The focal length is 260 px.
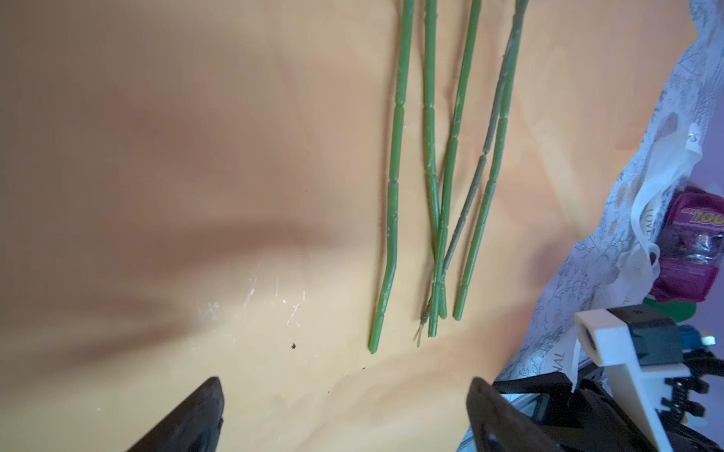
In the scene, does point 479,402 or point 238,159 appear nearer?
point 479,402

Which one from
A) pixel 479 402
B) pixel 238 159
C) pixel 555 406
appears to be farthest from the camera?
pixel 555 406

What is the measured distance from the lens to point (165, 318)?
0.338 feet

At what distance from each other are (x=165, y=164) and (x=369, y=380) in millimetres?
165

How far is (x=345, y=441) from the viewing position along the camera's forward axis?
0.576 ft

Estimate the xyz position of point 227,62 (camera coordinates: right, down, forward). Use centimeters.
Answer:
(-5.1, -5.7, 9.8)

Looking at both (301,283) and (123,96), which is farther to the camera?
(301,283)

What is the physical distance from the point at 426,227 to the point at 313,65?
107mm

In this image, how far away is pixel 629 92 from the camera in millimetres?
281

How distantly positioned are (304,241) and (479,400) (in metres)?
0.09

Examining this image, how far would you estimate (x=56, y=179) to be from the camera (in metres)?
0.08

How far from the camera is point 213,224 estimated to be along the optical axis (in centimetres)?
10.6

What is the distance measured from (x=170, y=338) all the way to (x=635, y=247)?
565 millimetres

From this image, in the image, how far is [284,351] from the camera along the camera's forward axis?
13.6 centimetres

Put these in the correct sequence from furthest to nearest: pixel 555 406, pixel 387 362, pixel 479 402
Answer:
pixel 555 406 → pixel 387 362 → pixel 479 402

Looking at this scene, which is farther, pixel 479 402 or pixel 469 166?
pixel 469 166

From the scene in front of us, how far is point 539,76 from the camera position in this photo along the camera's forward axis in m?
0.20

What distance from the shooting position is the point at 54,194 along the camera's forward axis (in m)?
0.08

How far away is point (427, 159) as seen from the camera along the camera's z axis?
6.29 inches

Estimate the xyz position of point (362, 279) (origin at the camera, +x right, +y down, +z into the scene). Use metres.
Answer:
(-0.001, 0.030, 0.153)

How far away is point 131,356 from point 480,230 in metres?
0.21

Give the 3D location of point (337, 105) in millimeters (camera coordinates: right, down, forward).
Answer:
(-12, -52, 125)

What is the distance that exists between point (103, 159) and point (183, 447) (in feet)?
0.29
